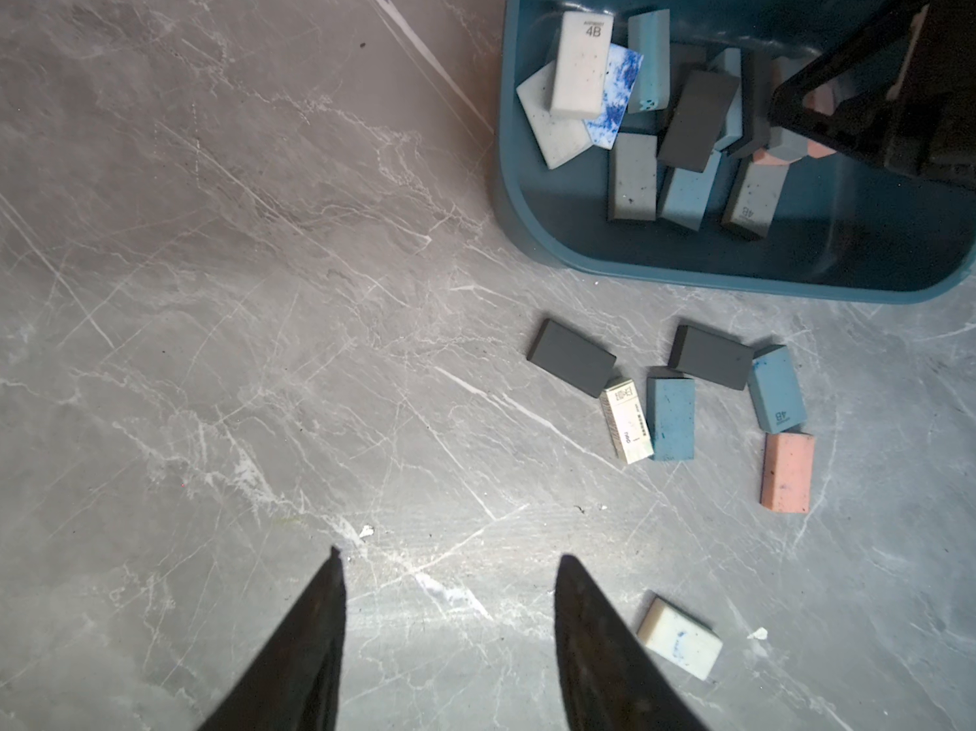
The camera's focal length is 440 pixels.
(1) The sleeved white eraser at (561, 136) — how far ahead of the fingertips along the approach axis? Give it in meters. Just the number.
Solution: 0.188
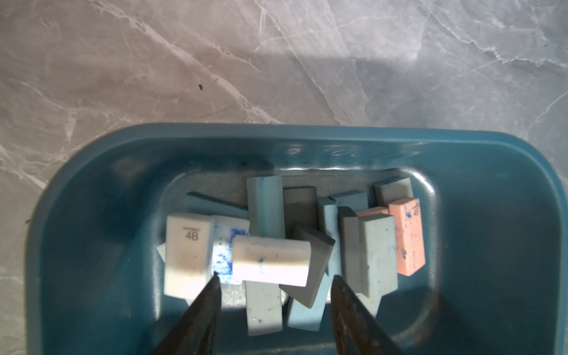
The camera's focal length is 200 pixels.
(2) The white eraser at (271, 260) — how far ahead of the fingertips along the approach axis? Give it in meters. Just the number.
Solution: 0.017
